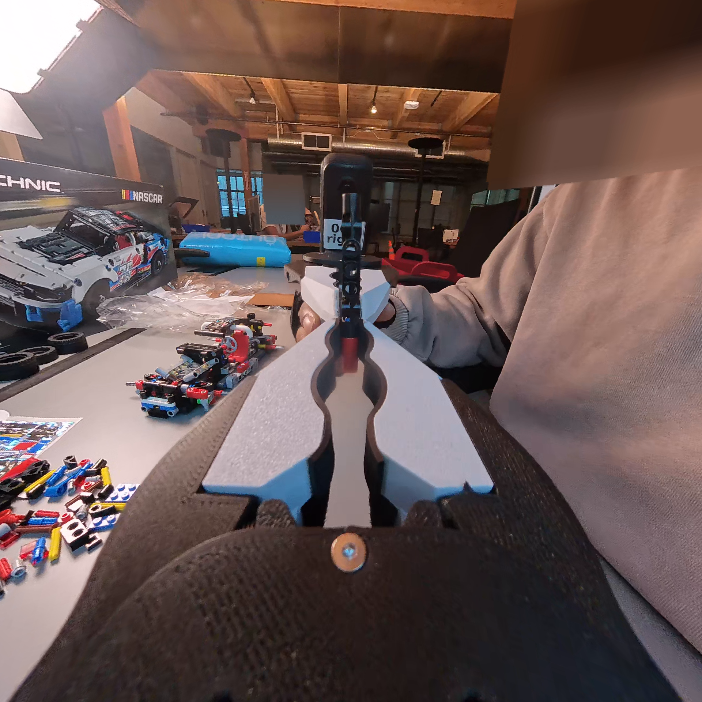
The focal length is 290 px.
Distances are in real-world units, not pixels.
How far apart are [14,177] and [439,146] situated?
4.144m

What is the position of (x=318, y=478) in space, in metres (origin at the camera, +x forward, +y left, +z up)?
(0.072, 0.008, -0.031)

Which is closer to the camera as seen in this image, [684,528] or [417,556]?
[417,556]

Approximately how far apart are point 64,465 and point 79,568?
0.347ft

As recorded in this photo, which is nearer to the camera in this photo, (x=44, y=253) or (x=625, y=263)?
(x=625, y=263)

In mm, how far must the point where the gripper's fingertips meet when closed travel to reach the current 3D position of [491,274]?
329

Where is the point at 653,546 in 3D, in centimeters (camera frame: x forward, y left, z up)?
(17.5, -17.9, -11.6)

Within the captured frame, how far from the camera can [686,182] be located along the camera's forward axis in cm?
20.2

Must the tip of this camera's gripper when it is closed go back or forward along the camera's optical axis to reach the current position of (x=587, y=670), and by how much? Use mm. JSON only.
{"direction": "back", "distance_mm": 114}

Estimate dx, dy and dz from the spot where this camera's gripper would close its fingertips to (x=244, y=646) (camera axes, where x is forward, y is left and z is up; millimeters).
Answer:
(-112, 15, -55)

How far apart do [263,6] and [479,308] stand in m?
4.467

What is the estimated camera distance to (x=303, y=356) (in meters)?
0.106

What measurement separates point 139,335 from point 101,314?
0.062 meters

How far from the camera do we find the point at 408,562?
4.9cm

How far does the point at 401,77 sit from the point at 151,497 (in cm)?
476.4

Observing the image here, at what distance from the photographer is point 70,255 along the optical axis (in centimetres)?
47.1

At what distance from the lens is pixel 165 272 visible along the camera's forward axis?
0.658 m

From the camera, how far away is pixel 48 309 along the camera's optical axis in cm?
45.4

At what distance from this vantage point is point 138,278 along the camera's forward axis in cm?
59.6

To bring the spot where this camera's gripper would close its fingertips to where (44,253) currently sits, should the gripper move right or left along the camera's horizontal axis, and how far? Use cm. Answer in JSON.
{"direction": "left", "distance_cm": 45.8}

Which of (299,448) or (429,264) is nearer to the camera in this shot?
(299,448)

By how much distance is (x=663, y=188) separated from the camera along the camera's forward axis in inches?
8.49

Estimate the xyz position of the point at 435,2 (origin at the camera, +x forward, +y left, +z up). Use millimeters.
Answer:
(2855, -817, 3376)

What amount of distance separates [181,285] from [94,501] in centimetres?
57.2

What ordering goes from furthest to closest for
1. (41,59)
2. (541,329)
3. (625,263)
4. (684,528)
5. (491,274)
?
1. (41,59)
2. (491,274)
3. (541,329)
4. (625,263)
5. (684,528)

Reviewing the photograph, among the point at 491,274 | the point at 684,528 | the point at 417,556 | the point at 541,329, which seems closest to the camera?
the point at 417,556

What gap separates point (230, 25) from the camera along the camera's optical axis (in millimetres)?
3181
